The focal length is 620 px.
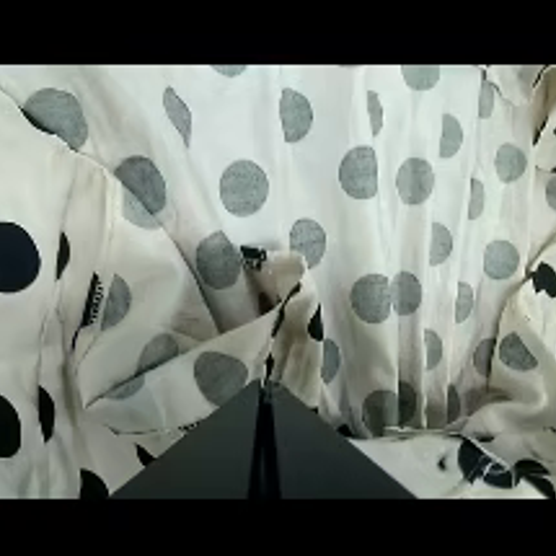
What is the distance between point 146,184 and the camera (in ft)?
0.933

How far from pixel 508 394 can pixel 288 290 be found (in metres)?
0.194

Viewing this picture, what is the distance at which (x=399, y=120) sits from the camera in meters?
0.371

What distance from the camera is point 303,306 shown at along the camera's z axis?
1.036 feet

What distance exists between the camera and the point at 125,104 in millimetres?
276

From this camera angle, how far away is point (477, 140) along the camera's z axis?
410 millimetres

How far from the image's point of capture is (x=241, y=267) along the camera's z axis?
1.027 ft

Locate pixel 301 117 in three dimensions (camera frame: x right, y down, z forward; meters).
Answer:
(0.012, -0.085, 0.330)

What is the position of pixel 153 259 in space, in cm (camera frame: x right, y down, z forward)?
(-5.7, -0.8, 28.4)

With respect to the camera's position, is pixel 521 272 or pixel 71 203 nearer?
pixel 71 203

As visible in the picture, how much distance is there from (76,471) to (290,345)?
4.69 inches

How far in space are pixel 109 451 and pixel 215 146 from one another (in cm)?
15.1

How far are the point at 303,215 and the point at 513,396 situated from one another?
19.9cm

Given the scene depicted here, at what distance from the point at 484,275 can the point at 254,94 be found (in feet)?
0.667

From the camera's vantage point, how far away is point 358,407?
1.184 feet

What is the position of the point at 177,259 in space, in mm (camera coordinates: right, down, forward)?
(-47, -9, 291)

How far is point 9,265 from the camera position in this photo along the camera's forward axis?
249mm

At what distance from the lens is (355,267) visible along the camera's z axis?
35.5 cm

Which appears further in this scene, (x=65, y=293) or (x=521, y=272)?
(x=521, y=272)

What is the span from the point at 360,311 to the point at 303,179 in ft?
0.271

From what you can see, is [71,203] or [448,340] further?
[448,340]
